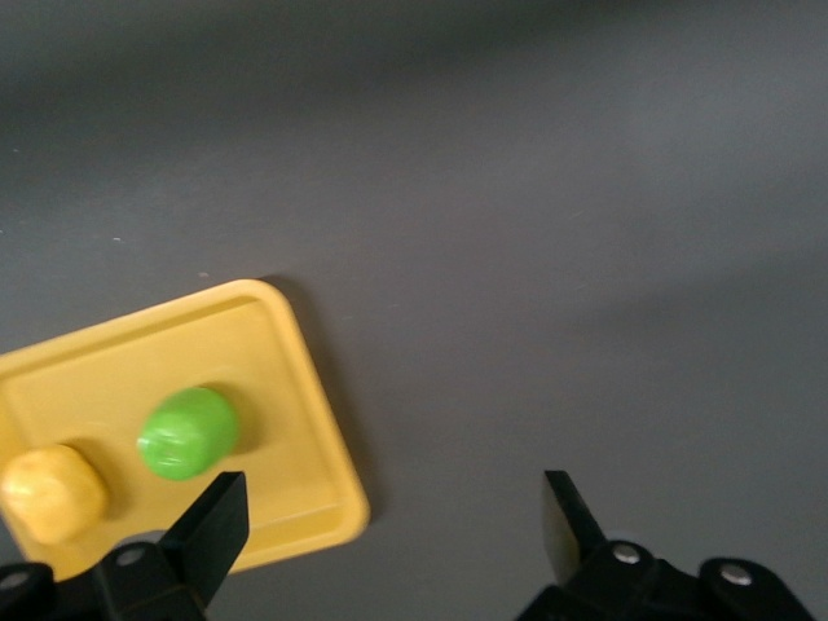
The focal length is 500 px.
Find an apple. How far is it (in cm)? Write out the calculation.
Location: (189, 431)
Edge pixels: (164, 401), (211, 466)
Apparent size = √((211 − 164)² + (466 − 401)²) = 80 px
Actual size ≈ 6.8 cm
Distance = focal length × actual size / apparent size = 500 × 6.8 / 80 = 42.5 cm
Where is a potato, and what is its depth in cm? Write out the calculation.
Location: (49, 492)
Edge pixels: (22, 456), (86, 530)
Apparent size = √((86 − 22)² + (530 − 456)²) = 98 px
Actual size ≈ 8.6 cm
Distance = focal length × actual size / apparent size = 500 × 8.6 / 98 = 43.9 cm
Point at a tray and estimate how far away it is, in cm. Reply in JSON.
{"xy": [330, 440], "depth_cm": 44.4}
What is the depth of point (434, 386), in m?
0.46
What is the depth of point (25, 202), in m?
0.43
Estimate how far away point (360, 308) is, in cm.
44.6
